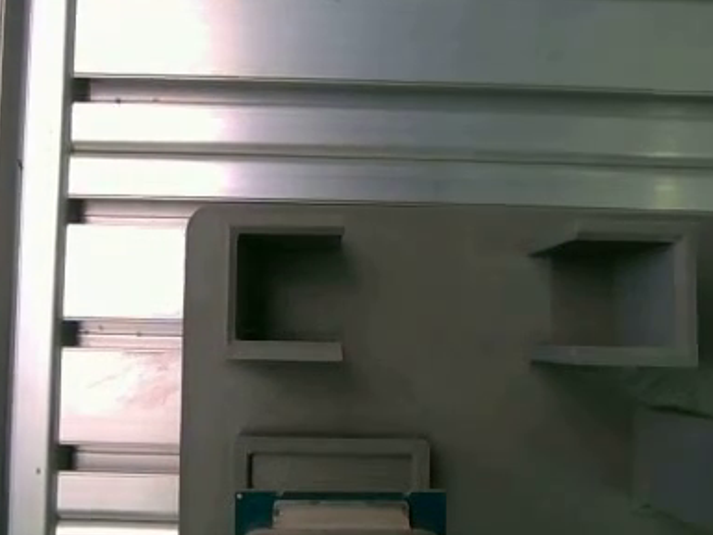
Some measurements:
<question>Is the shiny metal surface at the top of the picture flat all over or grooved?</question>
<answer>Grooved</answer>
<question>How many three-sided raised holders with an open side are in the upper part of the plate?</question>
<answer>Two</answer>
<question>How far is the surface at (132, 485) from where the picture was taken? Tell me briefly.</question>
<answer>Maybe 22.8 cm.</answer>
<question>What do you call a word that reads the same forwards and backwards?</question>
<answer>A palindrome</answer>
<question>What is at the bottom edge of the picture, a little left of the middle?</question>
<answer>A teal piece with a pale block on it</answer>
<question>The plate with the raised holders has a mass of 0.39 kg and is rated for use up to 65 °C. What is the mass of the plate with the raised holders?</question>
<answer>The plate has a mass of 0.39 kg.</answer>
